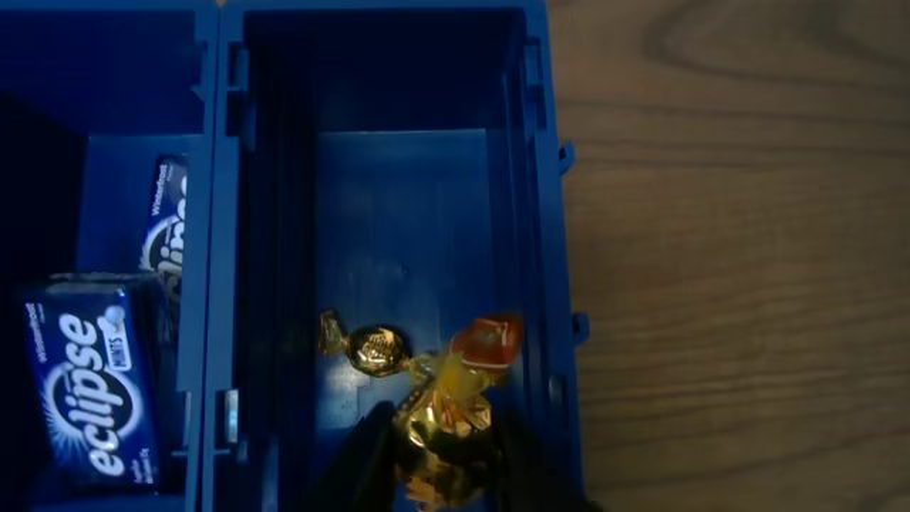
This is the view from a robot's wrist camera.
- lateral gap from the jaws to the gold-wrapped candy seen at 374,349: Left by 34 mm
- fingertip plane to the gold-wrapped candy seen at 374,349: 80 mm
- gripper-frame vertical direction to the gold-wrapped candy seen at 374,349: Down
